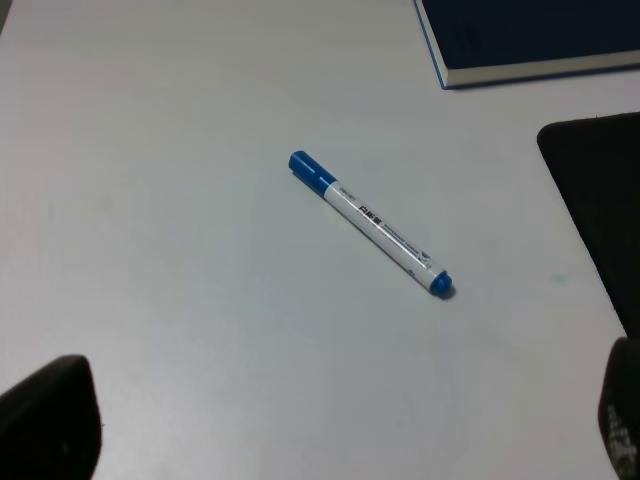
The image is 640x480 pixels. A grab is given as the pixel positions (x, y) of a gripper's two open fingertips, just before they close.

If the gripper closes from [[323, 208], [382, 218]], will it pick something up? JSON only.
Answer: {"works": false, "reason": "slips"}

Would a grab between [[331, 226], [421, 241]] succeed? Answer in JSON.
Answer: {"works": false, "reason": "slips"}

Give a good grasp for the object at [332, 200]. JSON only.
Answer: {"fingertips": [[346, 239], [383, 210]]}

